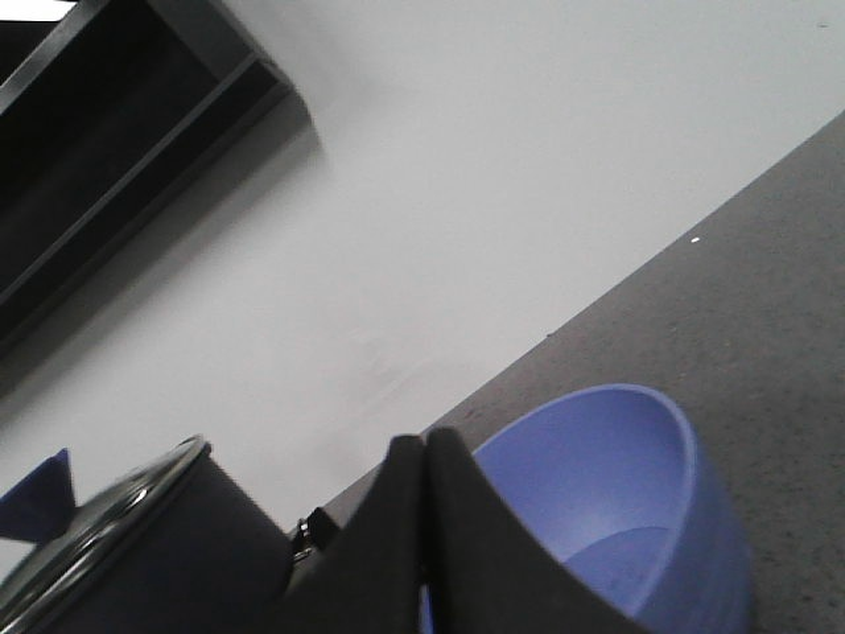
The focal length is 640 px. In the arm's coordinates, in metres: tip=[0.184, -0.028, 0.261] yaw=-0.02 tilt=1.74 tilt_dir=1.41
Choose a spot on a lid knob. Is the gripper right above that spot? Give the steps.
Lid knob: pixel (40, 507)
Spot straight below the gripper: below the image
Error right in the image: about -0.235 m
Error up in the image: about 0.230 m
Image right, in the arm's axes = (cos(yaw), sin(yaw)) = (cos(-0.02), sin(-0.02)) = (1.000, -0.020)
Image up, in the arm's axes = (-sin(yaw), cos(yaw)) = (0.020, 1.000)
Move = error right * image right + error up * image up = -0.235 * (1.000, -0.020) + 0.230 * (0.020, 1.000) = (-0.230, 0.235) m
Target = tip + move = (0.184, -0.028) + (-0.230, 0.235) = (-0.046, 0.207) m
Length of the move = sqrt((-0.230)^2 + 0.235^2) = 0.329 m
Lined up (within 0.02 m)? 0.329 >= 0.02, so no
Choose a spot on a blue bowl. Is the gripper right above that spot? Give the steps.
Blue bowl: pixel (602, 472)
Spot straight below the gripper: below the image
Error right in the image: about 0.016 m
Error up in the image: about 0.159 m
Image right, in the arm's axes = (cos(yaw), sin(yaw)) = (cos(-0.02), sin(-0.02)) = (1.000, -0.020)
Image up, in the arm's axes = (-sin(yaw), cos(yaw)) = (0.020, 1.000)
Move = error right * image right + error up * image up = 0.016 * (1.000, -0.020) + 0.159 * (0.020, 1.000) = (0.019, 0.159) m
Target = tip + move = (0.184, -0.028) + (0.019, 0.159) = (0.203, 0.131) m
Length of the move = sqrt(0.019^2 + 0.159^2) = 0.160 m
Lined up (within 0.02 m)? 0.160 >= 0.02, so no
